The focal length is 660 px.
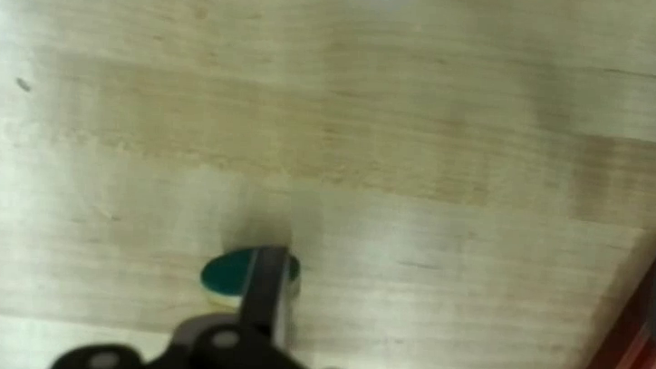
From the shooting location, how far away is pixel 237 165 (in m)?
0.192

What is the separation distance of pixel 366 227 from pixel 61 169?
0.089 meters

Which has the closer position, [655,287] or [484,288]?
[655,287]

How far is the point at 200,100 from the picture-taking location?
0.188 meters

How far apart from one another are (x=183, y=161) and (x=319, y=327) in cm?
6.5

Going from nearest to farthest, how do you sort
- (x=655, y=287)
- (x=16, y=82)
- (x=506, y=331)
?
(x=655, y=287), (x=16, y=82), (x=506, y=331)

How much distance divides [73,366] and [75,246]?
97 millimetres

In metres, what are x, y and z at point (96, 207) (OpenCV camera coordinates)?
(-0.066, 0.007, 0.192)

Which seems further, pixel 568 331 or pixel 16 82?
pixel 568 331

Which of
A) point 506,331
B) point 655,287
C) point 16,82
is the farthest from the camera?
point 506,331

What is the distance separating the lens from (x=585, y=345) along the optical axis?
0.687ft

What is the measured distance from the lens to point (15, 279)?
0.641 ft

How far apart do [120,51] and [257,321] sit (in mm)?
98

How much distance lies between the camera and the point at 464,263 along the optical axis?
0.662ft

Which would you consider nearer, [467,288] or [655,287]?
[655,287]

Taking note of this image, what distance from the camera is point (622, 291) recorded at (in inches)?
8.12

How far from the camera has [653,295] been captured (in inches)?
6.16

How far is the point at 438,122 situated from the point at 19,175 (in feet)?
0.393

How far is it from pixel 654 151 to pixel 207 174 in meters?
0.133

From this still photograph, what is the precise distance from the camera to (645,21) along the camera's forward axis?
7.47 inches

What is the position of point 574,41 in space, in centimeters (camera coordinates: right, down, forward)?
(7.1, -4.1, 19.0)

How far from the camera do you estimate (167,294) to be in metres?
0.199

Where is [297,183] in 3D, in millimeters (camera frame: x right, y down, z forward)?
(-9, 0, 194)
